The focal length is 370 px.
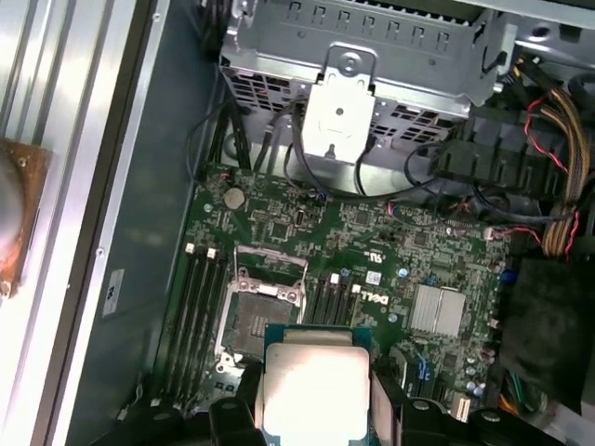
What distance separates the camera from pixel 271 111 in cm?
36.6

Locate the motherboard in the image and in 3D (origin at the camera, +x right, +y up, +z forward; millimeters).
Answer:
(409, 252), at (108, -23, 352)

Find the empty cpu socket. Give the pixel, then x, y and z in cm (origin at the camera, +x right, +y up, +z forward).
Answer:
[262,308], at (-3.2, -7.6, 35.0)

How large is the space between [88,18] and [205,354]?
0.371 metres

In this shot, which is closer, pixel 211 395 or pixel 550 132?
pixel 550 132

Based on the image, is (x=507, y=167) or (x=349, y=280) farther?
(x=349, y=280)

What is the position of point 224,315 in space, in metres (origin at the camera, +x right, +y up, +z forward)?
(-0.068, -0.083, 0.351)

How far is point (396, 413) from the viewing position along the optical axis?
4.37 inches

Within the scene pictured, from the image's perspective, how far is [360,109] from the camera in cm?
27.4

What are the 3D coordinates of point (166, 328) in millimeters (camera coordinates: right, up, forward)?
(-124, -96, 352)

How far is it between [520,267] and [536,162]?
97 mm

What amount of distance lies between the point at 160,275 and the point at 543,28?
33.3 centimetres

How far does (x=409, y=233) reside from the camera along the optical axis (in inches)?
13.88

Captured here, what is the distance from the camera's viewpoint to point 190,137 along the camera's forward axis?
12.46 inches

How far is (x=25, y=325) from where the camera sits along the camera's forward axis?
0.378 m

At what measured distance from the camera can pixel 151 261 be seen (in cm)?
29.8

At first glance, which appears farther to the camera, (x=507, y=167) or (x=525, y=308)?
(x=525, y=308)

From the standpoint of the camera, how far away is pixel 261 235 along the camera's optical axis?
1.166 feet

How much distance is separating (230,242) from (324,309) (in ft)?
0.362
